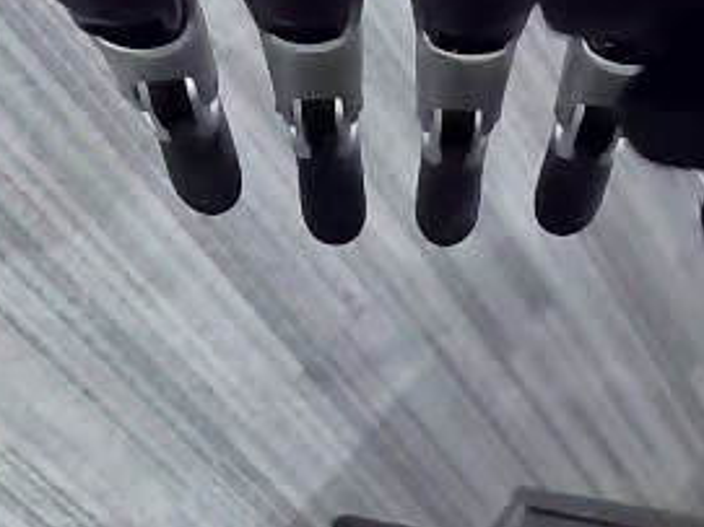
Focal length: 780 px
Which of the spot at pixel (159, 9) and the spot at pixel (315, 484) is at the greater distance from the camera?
The spot at pixel (315, 484)
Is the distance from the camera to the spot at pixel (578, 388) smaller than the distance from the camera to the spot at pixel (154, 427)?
No
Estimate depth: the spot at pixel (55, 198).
641 mm
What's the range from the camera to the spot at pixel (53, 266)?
638 mm
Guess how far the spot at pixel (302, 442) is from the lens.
727 mm
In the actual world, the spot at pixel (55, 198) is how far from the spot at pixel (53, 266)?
50 mm
